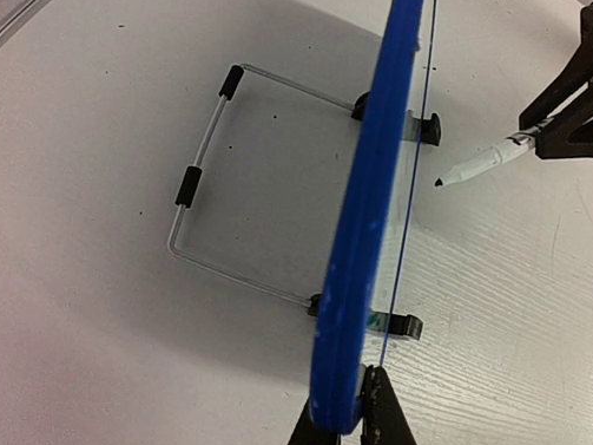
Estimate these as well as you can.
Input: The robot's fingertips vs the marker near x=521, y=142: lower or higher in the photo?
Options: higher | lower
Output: lower
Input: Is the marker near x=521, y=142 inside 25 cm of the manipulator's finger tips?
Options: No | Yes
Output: Yes
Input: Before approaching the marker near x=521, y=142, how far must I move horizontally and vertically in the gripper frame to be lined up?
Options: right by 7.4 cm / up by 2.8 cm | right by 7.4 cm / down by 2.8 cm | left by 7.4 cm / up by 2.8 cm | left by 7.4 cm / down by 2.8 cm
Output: right by 7.4 cm / up by 2.8 cm
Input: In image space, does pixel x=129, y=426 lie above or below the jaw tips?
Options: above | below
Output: below
